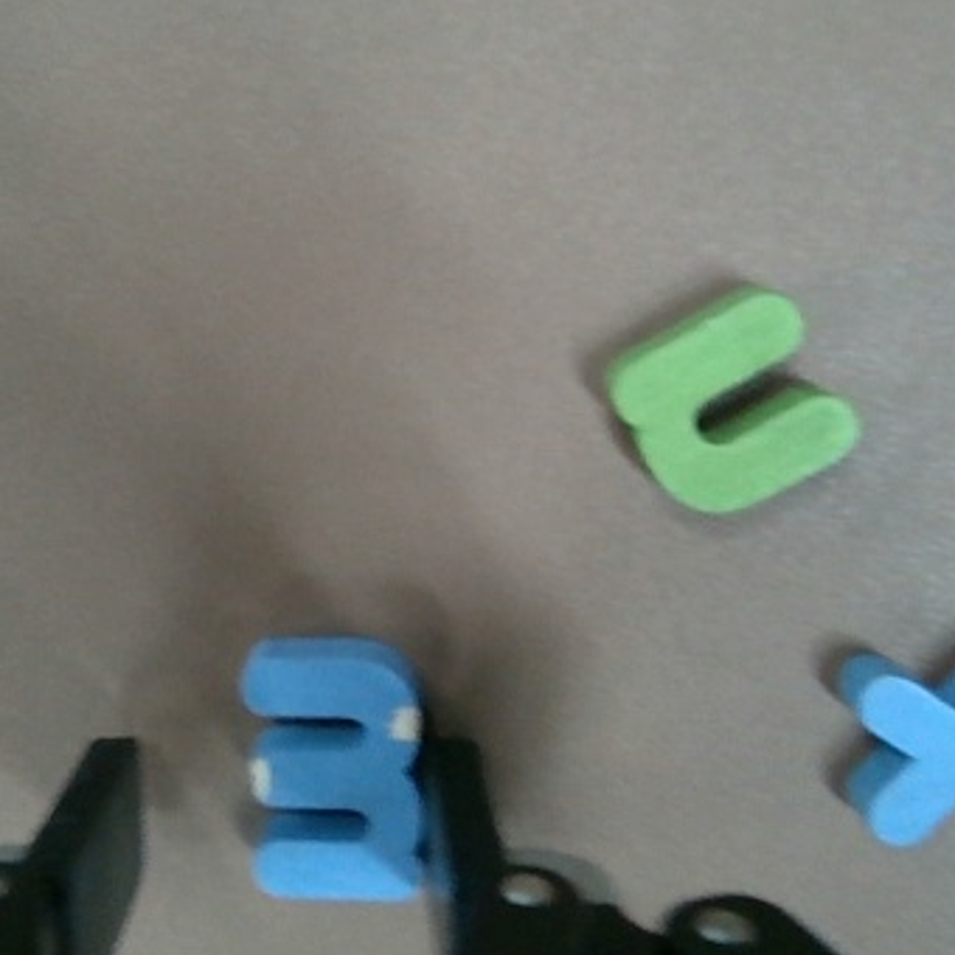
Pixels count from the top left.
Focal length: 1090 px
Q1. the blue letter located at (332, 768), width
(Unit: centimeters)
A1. Somewhere near 2.2cm.

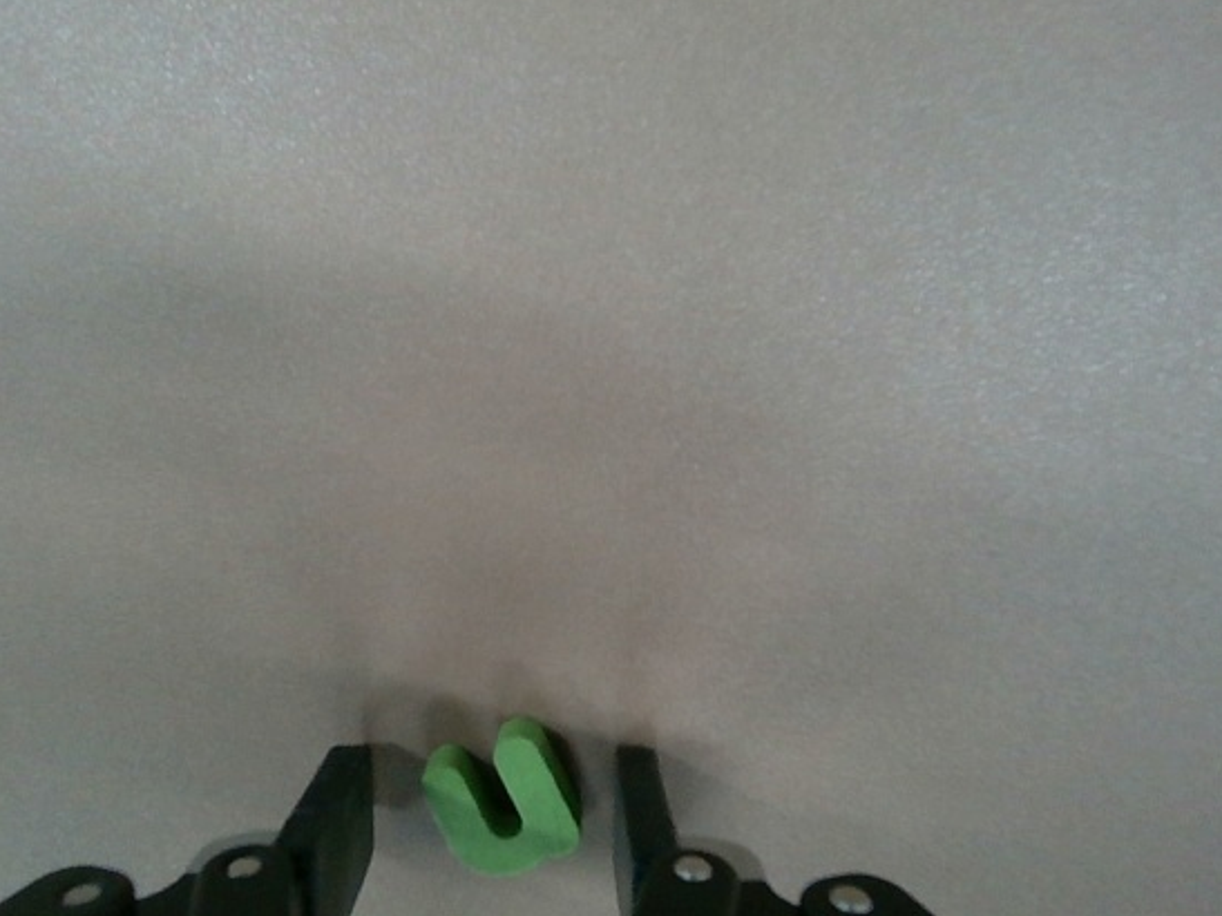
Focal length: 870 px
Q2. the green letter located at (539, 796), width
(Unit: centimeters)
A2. Somewhere near 2.5cm.

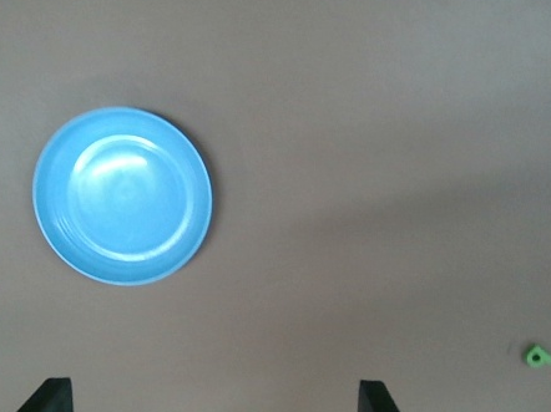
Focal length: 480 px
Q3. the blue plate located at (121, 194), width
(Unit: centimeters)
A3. Somewhere near 19.7cm.

